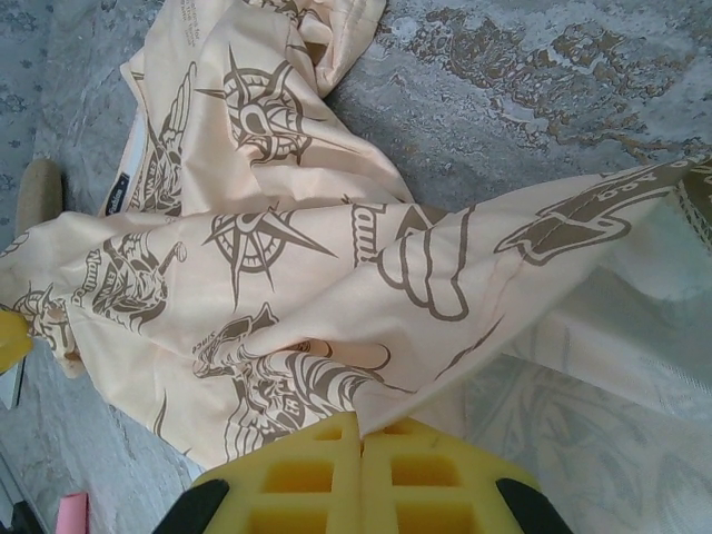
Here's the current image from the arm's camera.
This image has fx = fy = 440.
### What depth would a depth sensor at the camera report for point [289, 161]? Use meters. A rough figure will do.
approximately 0.26 m

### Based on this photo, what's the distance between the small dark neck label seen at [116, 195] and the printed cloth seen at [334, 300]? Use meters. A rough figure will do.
approximately 0.34 m

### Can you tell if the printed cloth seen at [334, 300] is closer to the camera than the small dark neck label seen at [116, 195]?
yes

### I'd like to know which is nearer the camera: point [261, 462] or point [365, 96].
point [261, 462]

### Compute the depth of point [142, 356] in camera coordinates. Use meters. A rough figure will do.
approximately 0.32 m

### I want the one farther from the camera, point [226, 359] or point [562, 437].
point [226, 359]

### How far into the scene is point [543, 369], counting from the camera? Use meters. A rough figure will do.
approximately 0.17 m

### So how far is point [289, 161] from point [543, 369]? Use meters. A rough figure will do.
approximately 0.18 m

